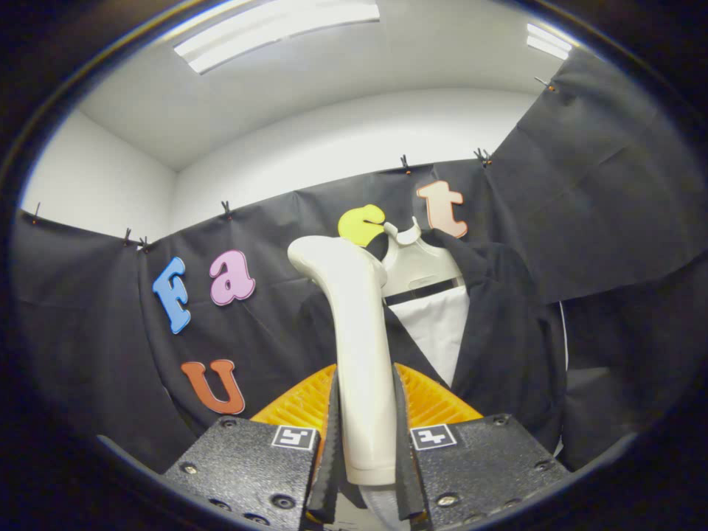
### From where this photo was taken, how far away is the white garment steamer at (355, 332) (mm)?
About 126mm from the camera.

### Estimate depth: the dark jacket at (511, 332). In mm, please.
282mm or so.

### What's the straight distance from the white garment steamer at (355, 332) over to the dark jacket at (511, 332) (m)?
~0.287m

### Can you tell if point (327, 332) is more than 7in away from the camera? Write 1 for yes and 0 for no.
1

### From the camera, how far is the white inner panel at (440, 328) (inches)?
It's 12.1in away.

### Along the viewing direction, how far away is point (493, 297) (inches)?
Its depth is about 11.4in.

